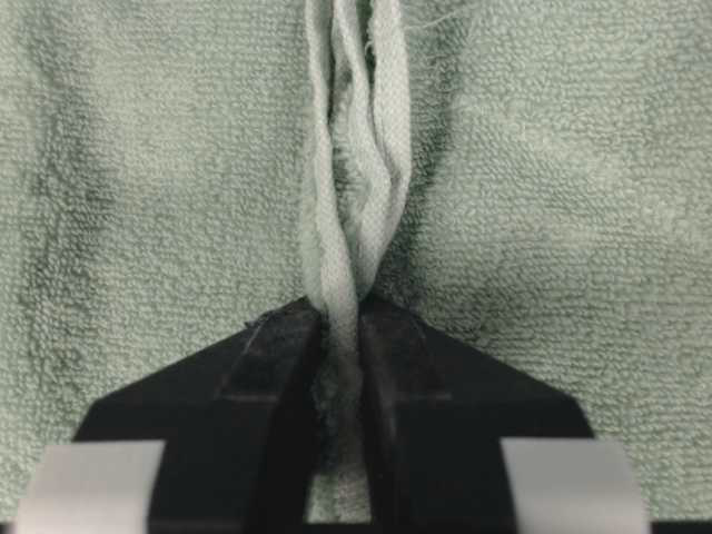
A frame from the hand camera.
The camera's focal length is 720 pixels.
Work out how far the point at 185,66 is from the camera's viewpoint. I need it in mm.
153 mm

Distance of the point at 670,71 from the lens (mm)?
148 mm

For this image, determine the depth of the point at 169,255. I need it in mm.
149 mm

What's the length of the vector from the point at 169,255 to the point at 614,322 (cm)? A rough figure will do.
9 cm

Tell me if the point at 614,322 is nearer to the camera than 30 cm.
yes

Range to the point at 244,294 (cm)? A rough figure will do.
15 cm

